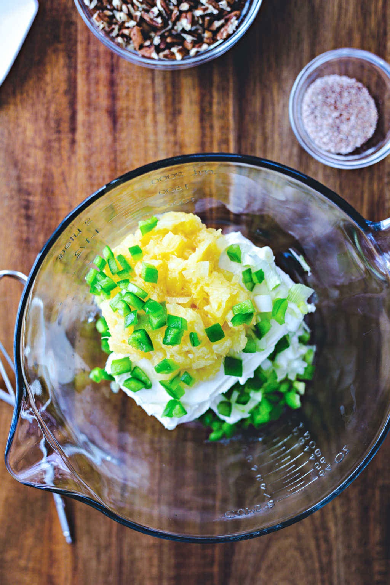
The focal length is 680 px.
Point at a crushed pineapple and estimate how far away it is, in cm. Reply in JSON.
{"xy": [183, 294], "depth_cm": 40.3}
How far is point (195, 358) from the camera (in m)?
0.40
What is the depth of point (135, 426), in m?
0.47
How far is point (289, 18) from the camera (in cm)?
48.2
